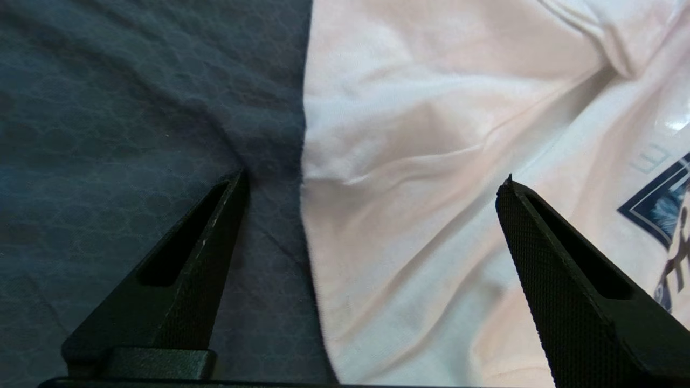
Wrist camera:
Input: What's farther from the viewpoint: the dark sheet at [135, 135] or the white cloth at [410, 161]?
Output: It would be the white cloth.
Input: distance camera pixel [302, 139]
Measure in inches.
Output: Pixel [302, 139] sits about 4.9 inches away.
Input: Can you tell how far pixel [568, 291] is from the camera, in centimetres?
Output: Looks like 7.8 centimetres.
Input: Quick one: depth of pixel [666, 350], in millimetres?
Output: 62 millimetres or so.
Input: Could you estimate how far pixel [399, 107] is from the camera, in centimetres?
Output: About 12.9 centimetres from the camera.
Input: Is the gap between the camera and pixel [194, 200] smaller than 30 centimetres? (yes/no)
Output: yes
